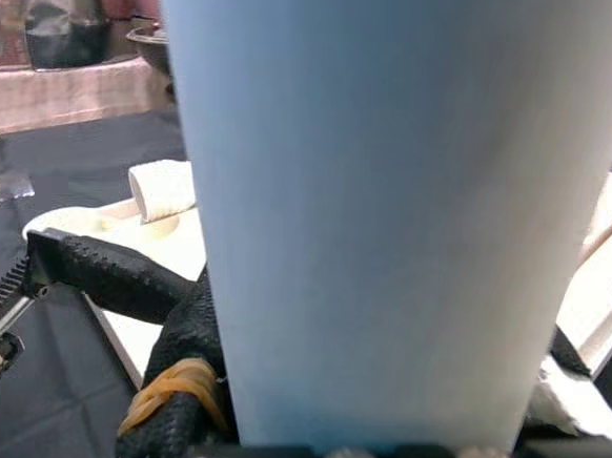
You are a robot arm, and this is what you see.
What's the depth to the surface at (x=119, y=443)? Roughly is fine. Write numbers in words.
sixty-four millimetres
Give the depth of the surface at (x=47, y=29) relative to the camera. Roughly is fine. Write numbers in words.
eight hundred fifty-one millimetres
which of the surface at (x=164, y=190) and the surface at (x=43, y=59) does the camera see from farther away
the surface at (x=43, y=59)
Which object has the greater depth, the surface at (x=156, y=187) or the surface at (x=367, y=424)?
the surface at (x=156, y=187)
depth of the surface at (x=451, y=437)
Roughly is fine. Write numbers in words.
sixty-three millimetres
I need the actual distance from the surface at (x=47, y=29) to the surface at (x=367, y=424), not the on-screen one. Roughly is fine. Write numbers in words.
one thousand fifty millimetres
